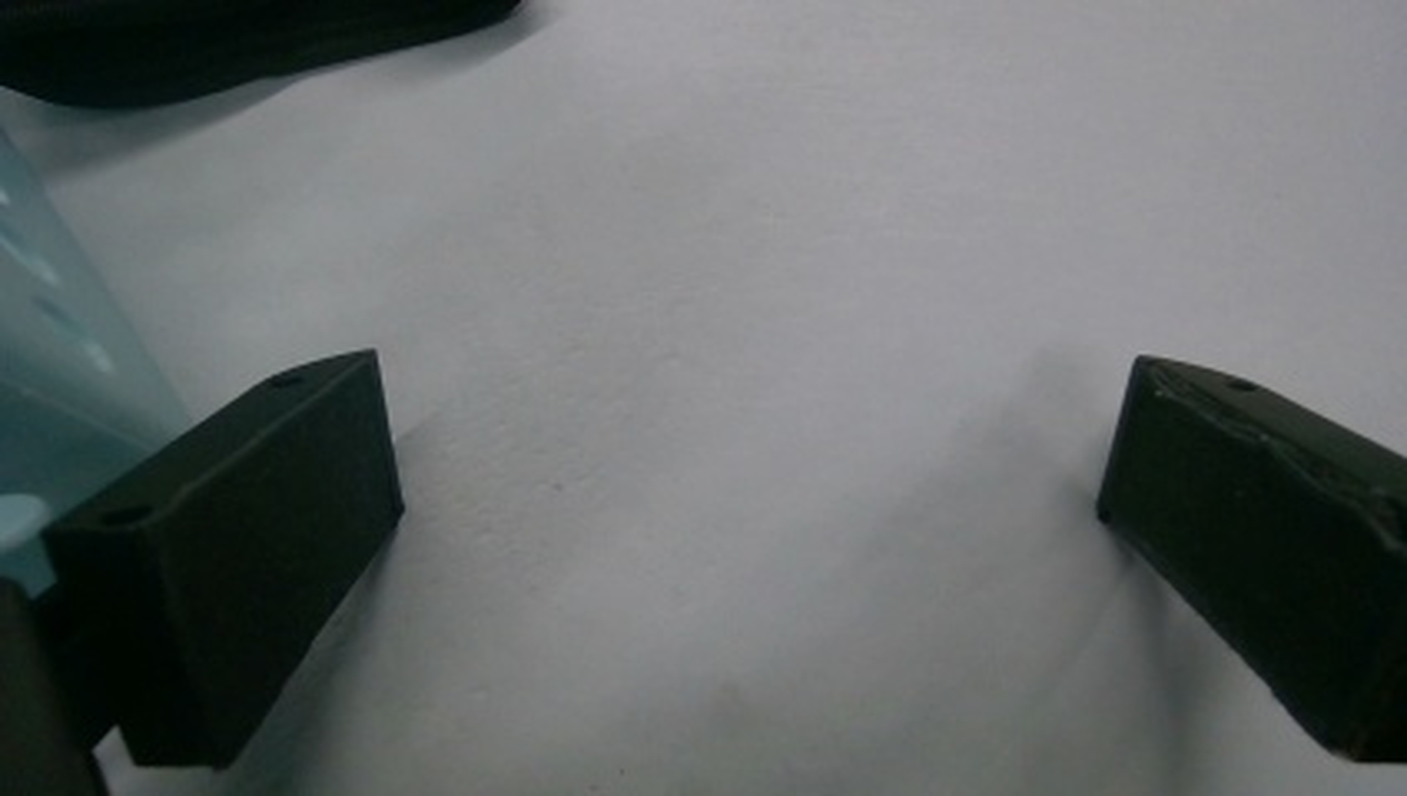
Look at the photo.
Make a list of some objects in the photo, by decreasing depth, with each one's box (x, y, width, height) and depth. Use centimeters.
light blue plastic basket: [0, 133, 186, 461], 7.2 cm
black object: [1098, 358, 309, 405], 6.9 cm
black object: [40, 352, 365, 414], 6.1 cm

